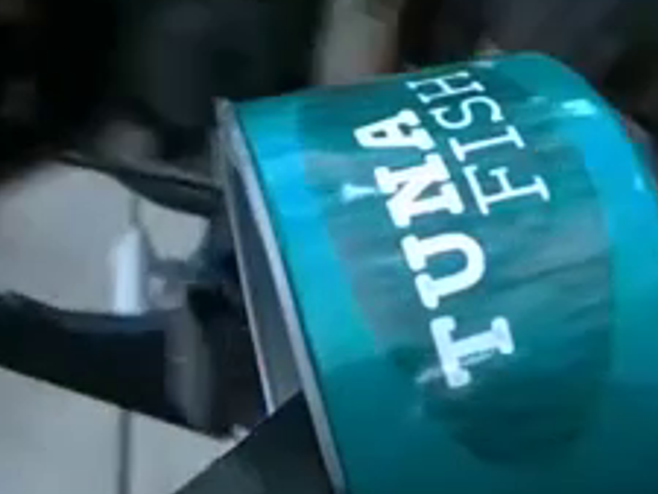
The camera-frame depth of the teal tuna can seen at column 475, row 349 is 7.7 centimeters.
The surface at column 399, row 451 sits 7.6 centimeters from the camera.
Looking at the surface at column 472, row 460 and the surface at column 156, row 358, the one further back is the surface at column 156, row 358.
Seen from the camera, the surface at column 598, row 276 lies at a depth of 8.0 centimeters.
